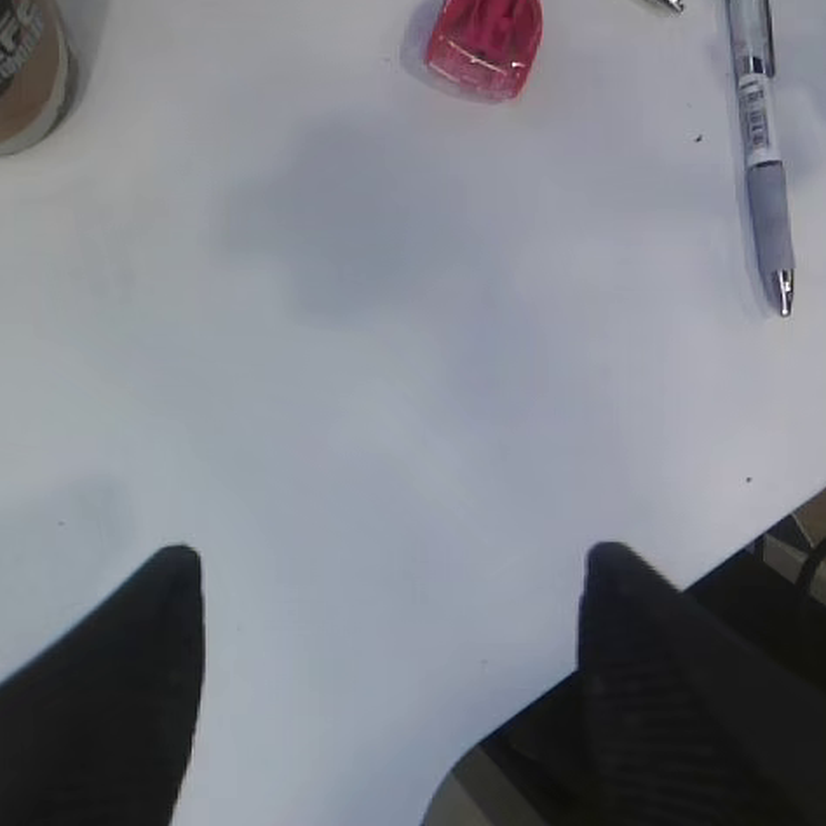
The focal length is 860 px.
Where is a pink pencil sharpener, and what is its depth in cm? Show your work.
Location: (480, 32)
Endpoints: (436, 20), (535, 53)
Span in pixels = √((535 − 436)² + (53 − 20)²) = 104 px
Physical span ≈ 3.6 cm
Distance from the camera = focal length × physical span / span in pixels = 860 × 3.6 / 104 = 29.8 cm
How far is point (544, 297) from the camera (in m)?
0.305
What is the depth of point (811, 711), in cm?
7.8
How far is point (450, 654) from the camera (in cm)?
28.9
